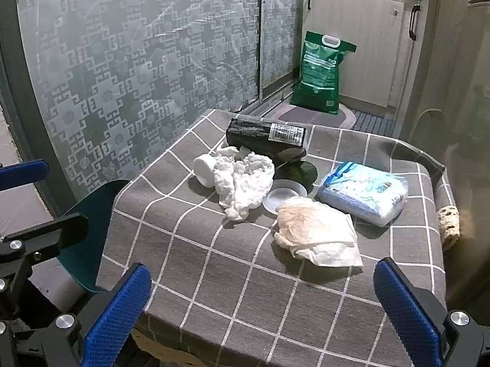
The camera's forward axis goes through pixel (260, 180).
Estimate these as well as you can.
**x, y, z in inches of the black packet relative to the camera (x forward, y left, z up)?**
9.8, -0.2, 1.7

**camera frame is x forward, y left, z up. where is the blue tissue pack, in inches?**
8.9, -3.6, -0.3

